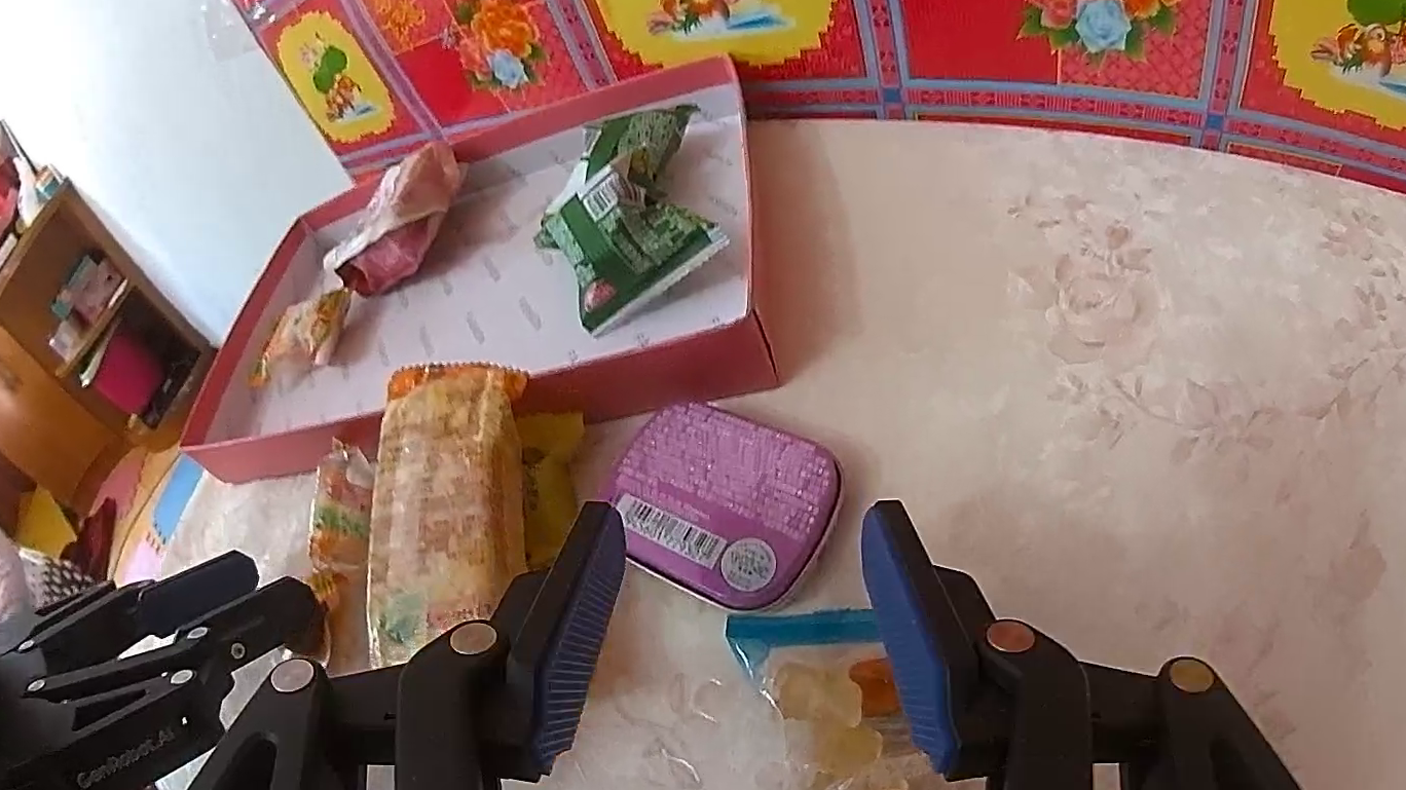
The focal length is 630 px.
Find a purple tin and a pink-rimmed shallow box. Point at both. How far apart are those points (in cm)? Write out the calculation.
Purple tin: at (725, 500), depth ≈ 15.0 cm
Pink-rimmed shallow box: at (485, 297), depth ≈ 25.0 cm
Gap in the image plane ≈ 12.1 cm
Depth gap = 25.0 - 15.0 = 10.0 cm
Distance = sqrt(gap in the image plane^2 + depth gap^2) = sqrt(12.1^2 + 10.0^2) = 15.7 cm
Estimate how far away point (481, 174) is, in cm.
30.5
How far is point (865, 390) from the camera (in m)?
0.18
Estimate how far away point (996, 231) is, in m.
0.20
